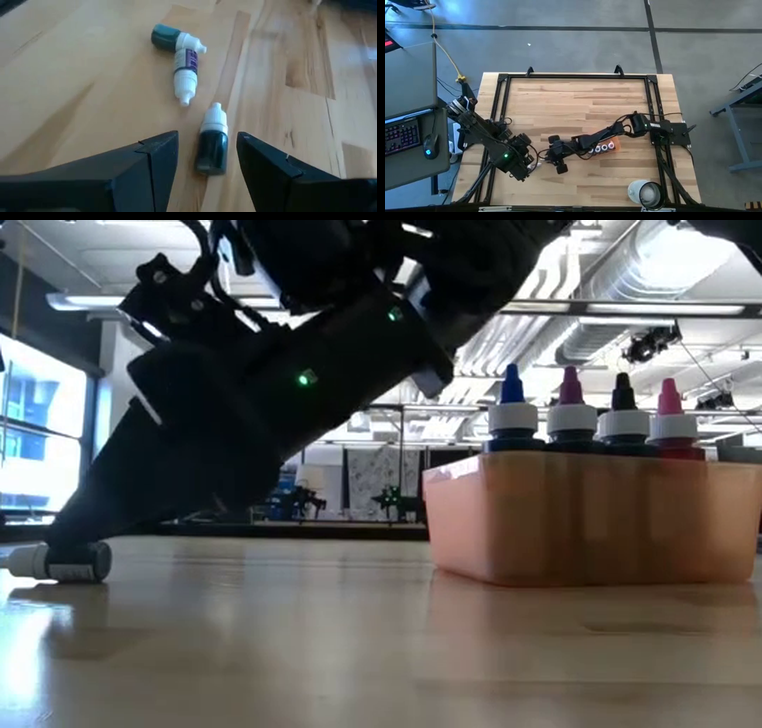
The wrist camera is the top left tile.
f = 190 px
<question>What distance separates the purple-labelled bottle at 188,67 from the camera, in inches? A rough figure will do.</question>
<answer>6 in.</answer>
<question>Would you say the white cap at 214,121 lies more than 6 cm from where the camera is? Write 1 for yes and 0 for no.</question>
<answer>1</answer>
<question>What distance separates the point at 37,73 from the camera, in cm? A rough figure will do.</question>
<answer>15 cm.</answer>
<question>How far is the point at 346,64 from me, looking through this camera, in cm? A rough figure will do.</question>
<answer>19 cm.</answer>
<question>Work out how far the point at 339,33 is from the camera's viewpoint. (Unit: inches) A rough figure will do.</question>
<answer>8 in.</answer>
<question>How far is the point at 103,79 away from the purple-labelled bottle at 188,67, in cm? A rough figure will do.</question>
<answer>7 cm.</answer>
